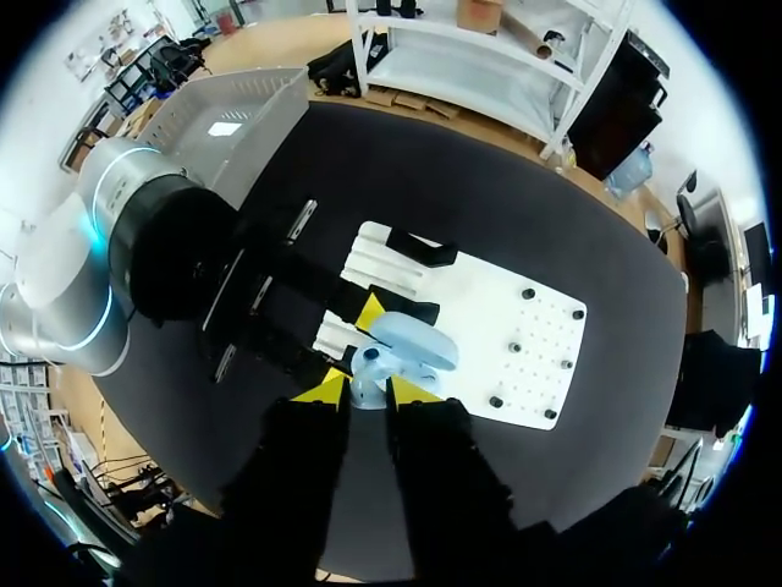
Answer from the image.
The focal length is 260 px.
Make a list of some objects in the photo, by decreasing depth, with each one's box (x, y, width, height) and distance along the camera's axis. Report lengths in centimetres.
- white metal shelf: [368, 46, 186, 96], 105.8 cm
- gray plastic crate: [137, 67, 171, 142], 34.7 cm
- white pegboard: [313, 223, 273, 206], 24.4 cm

